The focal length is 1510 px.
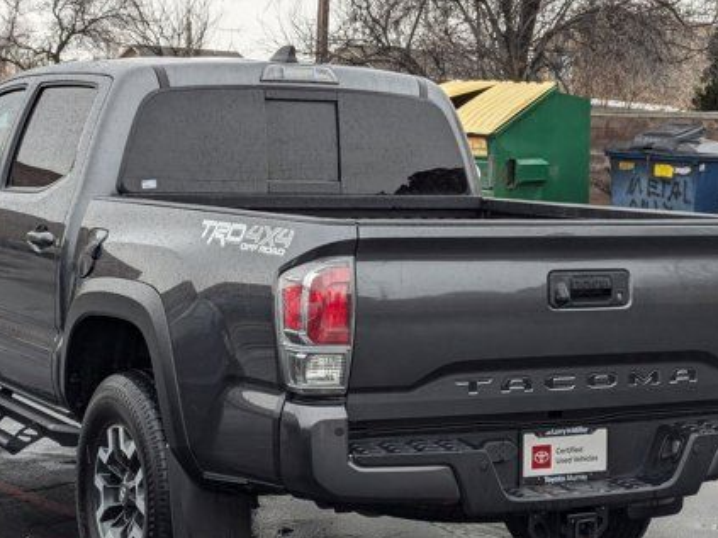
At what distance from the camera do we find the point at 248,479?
444 cm

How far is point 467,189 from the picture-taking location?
6.43 m

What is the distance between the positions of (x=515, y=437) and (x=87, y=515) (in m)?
1.64

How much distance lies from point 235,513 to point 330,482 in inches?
25.2

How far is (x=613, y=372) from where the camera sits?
4.64m

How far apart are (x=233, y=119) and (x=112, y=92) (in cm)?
48

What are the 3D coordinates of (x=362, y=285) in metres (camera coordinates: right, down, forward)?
(0.01, 0.05, 4.21)

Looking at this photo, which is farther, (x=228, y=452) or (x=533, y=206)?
(x=533, y=206)

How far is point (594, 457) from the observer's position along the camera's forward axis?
15.3 ft

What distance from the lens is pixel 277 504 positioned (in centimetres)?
661

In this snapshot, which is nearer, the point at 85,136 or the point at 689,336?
the point at 689,336

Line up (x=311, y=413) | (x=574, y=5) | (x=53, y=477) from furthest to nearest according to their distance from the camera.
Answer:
(x=574, y=5)
(x=53, y=477)
(x=311, y=413)

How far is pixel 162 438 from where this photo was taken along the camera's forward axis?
480 centimetres

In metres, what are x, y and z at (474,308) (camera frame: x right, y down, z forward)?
(0.33, 0.11, 4.36)

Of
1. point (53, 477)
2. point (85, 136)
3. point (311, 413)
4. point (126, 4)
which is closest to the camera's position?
point (311, 413)

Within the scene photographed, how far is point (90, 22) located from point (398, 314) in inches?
2126

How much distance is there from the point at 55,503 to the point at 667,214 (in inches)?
115

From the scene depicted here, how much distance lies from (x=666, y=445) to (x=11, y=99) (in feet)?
11.1

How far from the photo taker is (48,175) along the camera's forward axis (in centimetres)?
591

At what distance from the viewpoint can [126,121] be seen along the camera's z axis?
18.4 ft

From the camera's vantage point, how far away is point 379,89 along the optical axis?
243 inches

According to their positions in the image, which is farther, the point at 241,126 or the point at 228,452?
the point at 241,126

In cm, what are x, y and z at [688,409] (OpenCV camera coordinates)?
(106, 45, 485)
